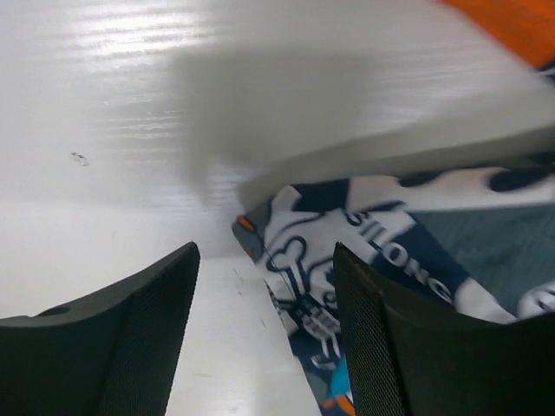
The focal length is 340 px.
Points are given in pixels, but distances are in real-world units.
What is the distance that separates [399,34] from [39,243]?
0.611ft

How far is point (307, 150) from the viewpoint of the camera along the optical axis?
5.87 inches

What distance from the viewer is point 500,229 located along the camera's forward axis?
151mm

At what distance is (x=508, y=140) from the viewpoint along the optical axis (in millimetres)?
152

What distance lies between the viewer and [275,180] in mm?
156

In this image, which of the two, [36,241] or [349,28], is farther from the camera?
[36,241]

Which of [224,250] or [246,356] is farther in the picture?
[246,356]

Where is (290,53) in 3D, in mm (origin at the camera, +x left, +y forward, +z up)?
(-5, 128, 59)

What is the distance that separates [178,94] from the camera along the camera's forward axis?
0.440 feet

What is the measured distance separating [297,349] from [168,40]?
16.5 centimetres

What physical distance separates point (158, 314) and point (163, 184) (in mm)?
72

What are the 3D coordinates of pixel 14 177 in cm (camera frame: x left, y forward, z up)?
(11.4, 14.9, 1.5)

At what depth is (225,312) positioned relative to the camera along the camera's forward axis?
0.660 ft

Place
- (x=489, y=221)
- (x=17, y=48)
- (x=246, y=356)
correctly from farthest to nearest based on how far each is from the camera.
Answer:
(x=246, y=356) → (x=489, y=221) → (x=17, y=48)

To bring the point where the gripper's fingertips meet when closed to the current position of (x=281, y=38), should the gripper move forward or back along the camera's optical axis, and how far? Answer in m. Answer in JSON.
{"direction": "back", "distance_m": 0.024}

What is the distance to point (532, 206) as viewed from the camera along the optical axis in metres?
0.144

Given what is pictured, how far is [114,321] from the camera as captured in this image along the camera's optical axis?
0.073 m

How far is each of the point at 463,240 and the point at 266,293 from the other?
0.342ft

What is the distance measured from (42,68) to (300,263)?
0.431ft

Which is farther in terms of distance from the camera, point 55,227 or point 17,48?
point 55,227

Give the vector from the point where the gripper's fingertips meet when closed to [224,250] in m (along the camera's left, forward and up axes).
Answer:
(0.021, 0.027, -0.004)

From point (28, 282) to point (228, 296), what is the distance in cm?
10.6

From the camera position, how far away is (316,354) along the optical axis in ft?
0.634

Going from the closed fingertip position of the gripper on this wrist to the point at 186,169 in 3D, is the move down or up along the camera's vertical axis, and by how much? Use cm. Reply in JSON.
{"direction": "up", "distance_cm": 3.5}

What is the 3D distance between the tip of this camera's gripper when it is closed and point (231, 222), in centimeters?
2.7

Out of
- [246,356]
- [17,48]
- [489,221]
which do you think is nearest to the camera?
[17,48]

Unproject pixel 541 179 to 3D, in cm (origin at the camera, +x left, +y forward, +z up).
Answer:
(-10.8, 13.9, 1.3)
